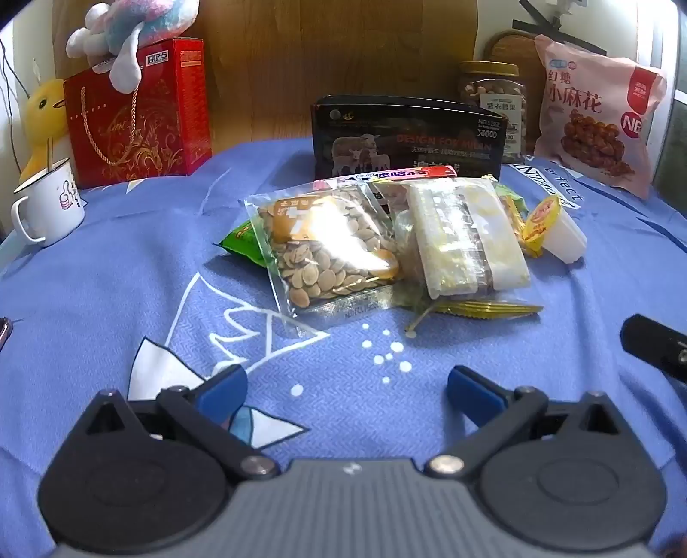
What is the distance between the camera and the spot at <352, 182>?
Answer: Approx. 22.4 centimeters.
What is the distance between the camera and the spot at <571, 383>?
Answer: Approx. 13.4 centimeters.
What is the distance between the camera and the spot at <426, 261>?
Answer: Approx. 15.9 centimeters.
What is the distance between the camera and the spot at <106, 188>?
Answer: Approx. 33.4 centimeters.
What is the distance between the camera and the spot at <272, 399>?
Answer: Approx. 13.6 centimeters.
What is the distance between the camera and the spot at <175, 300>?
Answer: Approx. 17.4 centimeters.
